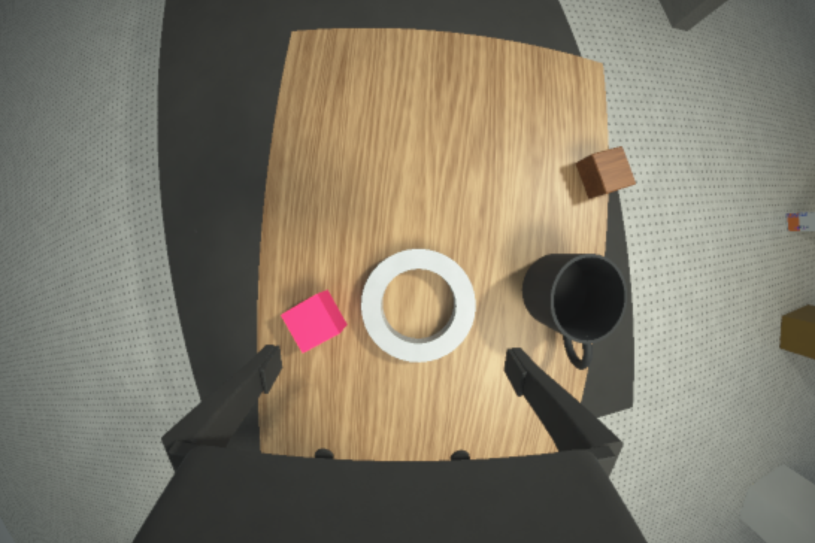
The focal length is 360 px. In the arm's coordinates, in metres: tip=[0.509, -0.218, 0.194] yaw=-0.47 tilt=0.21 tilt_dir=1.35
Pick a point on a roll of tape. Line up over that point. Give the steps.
Roll of tape: at (435, 340)
Going straight down, the gripper lands at: (405, 300)
Error right in the image: about 0.032 m
Error up in the image: about -0.038 m
Image right, in the arm's axes = (cos(yaw), sin(yaw)) = (cos(-0.47), sin(-0.47)) = (0.892, -0.453)
Image up, in the arm's axes = (-sin(yaw), cos(yaw)) = (0.453, 0.892)
Move = error right * image right + error up * image up = 0.032 * (0.892, -0.453) + (-0.038) * (0.453, 0.892) = (0.011, -0.048) m
New position = tip + move = (0.509, -0.218) + (0.011, -0.048) = (0.520, -0.266) m
Length of the move = sqrt(0.011^2 + (-0.048)^2) = 0.049 m
Lined up already (within 0.02 m)? 0.049 >= 0.02, so no
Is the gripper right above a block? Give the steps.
Block: at (314, 321)
Going straight down, the gripper lands at: (405, 300)
Error right in the image: about -0.088 m
Error up in the image: about -0.017 m
Image right, in the arm's axes = (cos(yaw), sin(yaw)) = (cos(-0.47), sin(-0.47)) = (0.892, -0.453)
Image up, in the arm's axes = (-sin(yaw), cos(yaw)) = (0.453, 0.892)
Move = error right * image right + error up * image up = -0.088 * (0.892, -0.453) + (-0.017) * (0.453, 0.892) = (-0.086, 0.025) m
New position = tip + move = (0.509, -0.218) + (-0.086, 0.025) = (0.423, -0.193) m
Length of the move = sqrt((-0.086)^2 + 0.025^2) = 0.090 m
Lined up (within 0.02 m)? 0.090 >= 0.02, so no
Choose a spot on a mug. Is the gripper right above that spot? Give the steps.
Mug: at (576, 299)
Going straight down, the gripper lands at: (405, 300)
Error right in the image: about 0.193 m
Error up in the image: about 0.005 m
Image right, in the arm's axes = (cos(yaw), sin(yaw)) = (cos(-0.47), sin(-0.47)) = (0.892, -0.453)
Image up, in the arm's axes = (-sin(yaw), cos(yaw)) = (0.453, 0.892)
Move = error right * image right + error up * image up = 0.193 * (0.892, -0.453) + 0.005 * (0.453, 0.892) = (0.174, -0.083) m
New position = tip + move = (0.509, -0.218) + (0.174, -0.083) = (0.683, -0.301) m
Length of the move = sqrt(0.174^2 + (-0.083)^2) = 0.193 m
Lined up (within 0.02 m)? 0.193 >= 0.02, so no
